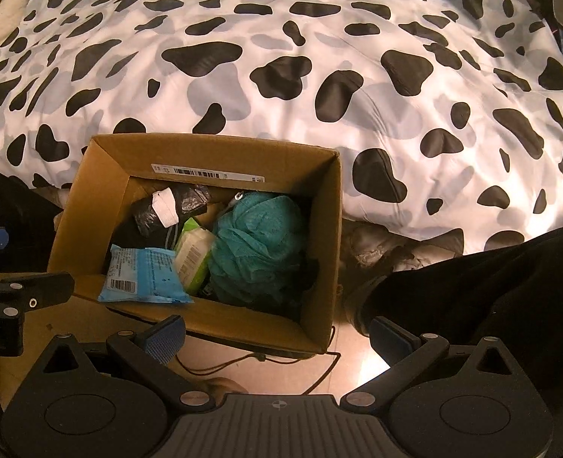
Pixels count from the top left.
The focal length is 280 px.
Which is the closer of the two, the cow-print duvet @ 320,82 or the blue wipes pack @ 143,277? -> The blue wipes pack.
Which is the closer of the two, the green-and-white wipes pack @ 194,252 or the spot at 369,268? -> The green-and-white wipes pack @ 194,252.
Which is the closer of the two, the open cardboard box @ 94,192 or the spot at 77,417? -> The spot at 77,417.
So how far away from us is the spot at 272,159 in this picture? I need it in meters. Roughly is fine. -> 0.26 m.
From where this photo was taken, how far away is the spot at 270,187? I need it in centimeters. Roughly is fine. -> 30 cm.
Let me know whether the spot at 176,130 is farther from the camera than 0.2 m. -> Yes.
